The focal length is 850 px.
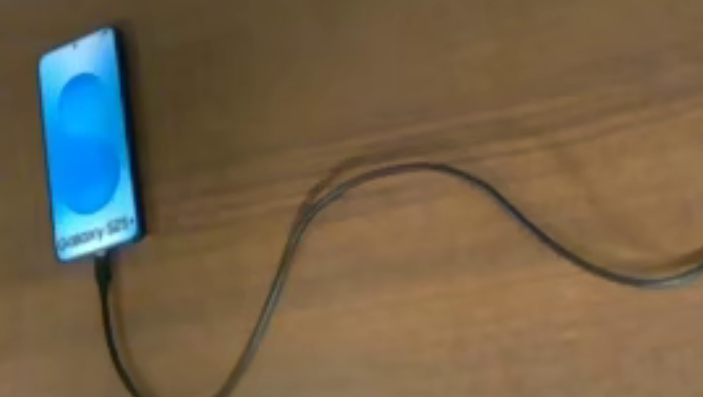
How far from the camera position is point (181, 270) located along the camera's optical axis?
0.569 metres

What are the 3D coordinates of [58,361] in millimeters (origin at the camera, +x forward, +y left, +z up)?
(603, 197, -110)

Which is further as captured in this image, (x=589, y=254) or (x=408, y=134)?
(x=408, y=134)

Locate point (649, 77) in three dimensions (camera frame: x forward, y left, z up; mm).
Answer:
(453, -165, 67)

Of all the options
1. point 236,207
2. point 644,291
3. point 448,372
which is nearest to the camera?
point 644,291

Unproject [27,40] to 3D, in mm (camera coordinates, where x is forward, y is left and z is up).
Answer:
(663, 246, 122)

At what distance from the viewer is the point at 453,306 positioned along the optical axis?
1.594 feet

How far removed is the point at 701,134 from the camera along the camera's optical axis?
1.437ft

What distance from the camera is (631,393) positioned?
438 mm

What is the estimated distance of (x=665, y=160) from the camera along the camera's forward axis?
0.444m

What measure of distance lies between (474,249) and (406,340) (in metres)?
0.066

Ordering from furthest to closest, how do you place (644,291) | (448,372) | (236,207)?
(236,207) > (448,372) > (644,291)

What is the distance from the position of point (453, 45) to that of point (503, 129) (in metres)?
0.062

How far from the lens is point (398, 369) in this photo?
49.5cm

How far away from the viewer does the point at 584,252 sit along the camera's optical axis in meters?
0.457

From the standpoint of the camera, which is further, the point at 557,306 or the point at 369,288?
the point at 369,288

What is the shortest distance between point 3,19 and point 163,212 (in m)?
0.230

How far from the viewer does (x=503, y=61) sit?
1.615 ft

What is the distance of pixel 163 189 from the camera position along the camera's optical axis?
23.06 inches

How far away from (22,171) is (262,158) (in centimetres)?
20.5

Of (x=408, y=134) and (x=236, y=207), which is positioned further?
(x=236, y=207)

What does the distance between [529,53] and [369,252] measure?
151mm

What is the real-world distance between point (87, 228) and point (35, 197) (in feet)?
0.209
